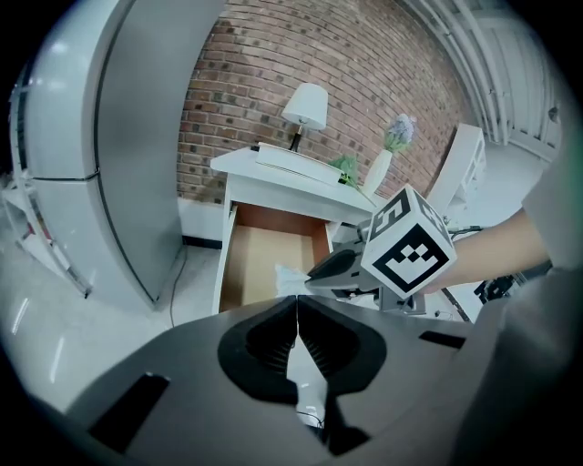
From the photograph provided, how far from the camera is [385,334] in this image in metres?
0.05

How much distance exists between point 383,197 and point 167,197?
158.9cm

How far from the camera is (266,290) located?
0.37 m

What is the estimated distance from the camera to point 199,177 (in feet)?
2.33

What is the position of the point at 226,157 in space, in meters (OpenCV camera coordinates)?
(-0.147, -0.168, 0.267)

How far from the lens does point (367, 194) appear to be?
58.7 centimetres

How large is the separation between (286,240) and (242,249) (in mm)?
154

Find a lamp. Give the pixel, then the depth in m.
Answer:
(305,105), 0.455 m

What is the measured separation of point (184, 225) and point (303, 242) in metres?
0.87

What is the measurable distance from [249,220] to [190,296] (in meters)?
0.65

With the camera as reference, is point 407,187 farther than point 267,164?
No

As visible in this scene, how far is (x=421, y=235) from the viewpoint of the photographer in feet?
0.27

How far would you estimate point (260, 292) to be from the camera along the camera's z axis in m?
0.37

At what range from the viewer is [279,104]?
57.8 cm

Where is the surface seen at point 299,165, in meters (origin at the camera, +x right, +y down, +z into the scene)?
(0.016, -0.163, 0.314)

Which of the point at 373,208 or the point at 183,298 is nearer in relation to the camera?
the point at 373,208

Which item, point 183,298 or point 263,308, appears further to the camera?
point 183,298

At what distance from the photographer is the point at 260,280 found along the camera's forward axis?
383mm
